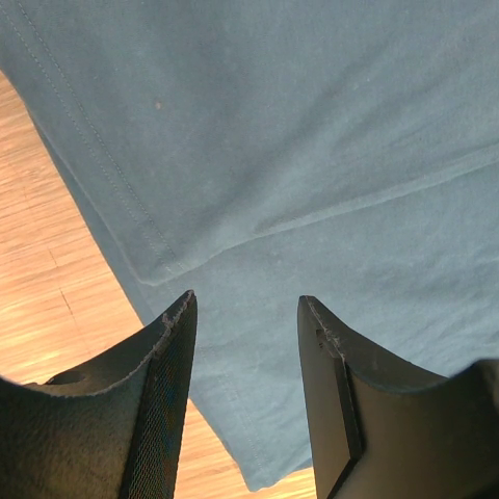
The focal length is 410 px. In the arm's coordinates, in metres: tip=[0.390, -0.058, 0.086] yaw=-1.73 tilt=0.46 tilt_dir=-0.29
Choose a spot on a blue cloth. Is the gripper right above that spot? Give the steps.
Blue cloth: pixel (378, 158)
Going straight down, the gripper lands at: (242, 229)
Gap right in the picture: about 0.069 m
Gap up in the picture: about 0.036 m
Picture right, in the arm's axes = (cos(yaw), sin(yaw)) = (cos(-1.73), sin(-1.73)) = (-0.159, -0.987)
Picture up, in the arm's axes = (-sin(yaw), cos(yaw)) = (0.987, -0.159)
Move = gap right * picture right + gap up * picture up = 0.069 * (-0.159, -0.987) + 0.036 * (0.987, -0.159) = (0.025, -0.074) m
Target = tip + move = (0.390, -0.058) + (0.025, -0.074) = (0.415, -0.132) m
Length of the move = sqrt(0.025^2 + (-0.074)^2) = 0.078 m
Lined up (within 0.02 m)? 0.078 >= 0.02, so no
